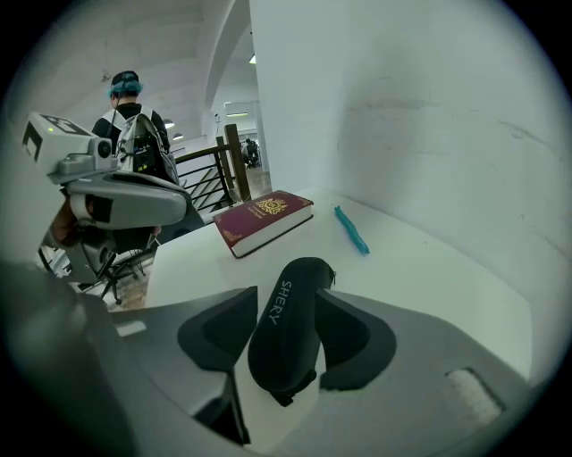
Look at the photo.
Input: Report the depth value at the case seen at 287,335. No need to be exact. Reply in plain English.
Output: Estimated at 96 mm.
Input: distance from camera to the spot at pixel 249,118? No need to be exact. Reply in plain English.
Output: I'd estimate 3610 mm.
Input: how far behind the spot at pixel 408,257, depth-wise, is the spot at pixel 300,211? No need to be exact. Reply in plain English.
Output: Around 108 mm deeper.
Input: How far back from the lens is the spot at pixel 275,224? No need to be exact. Reply in plain English.
Output: 276 mm from the camera.
